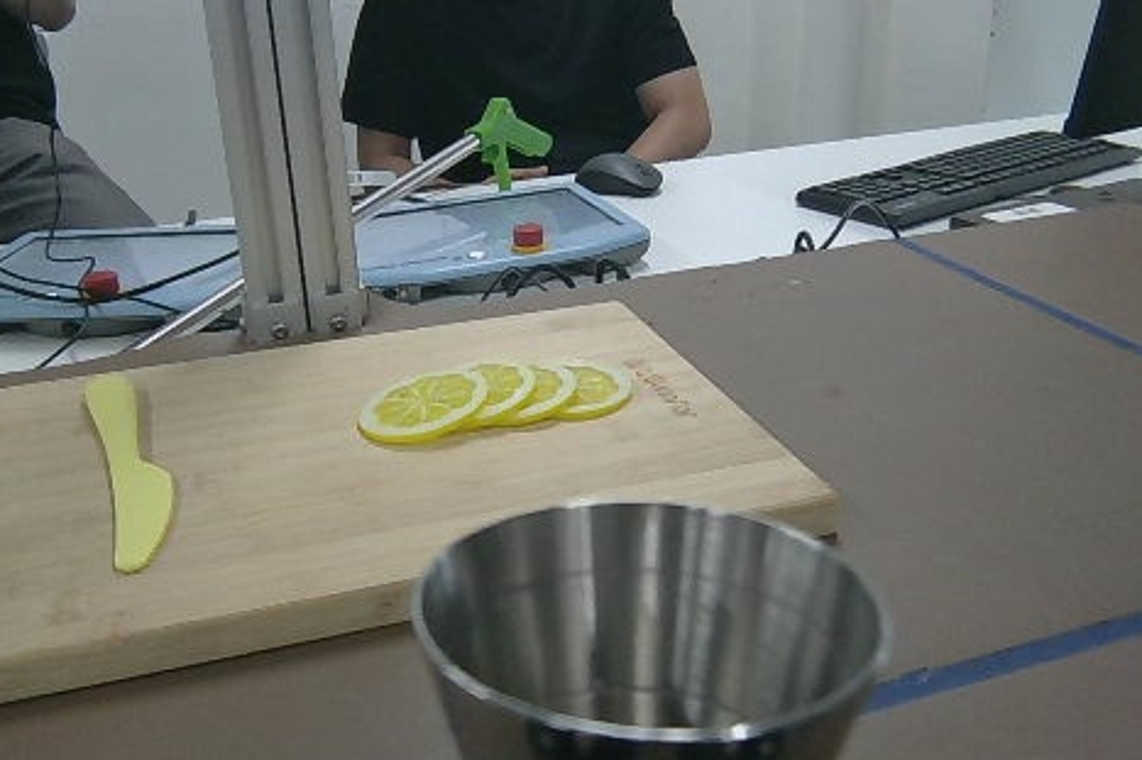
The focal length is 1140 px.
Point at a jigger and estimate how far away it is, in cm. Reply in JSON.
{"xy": [656, 670], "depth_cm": 14.1}
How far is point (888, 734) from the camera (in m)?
0.335
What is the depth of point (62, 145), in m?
1.470
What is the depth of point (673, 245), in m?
1.134
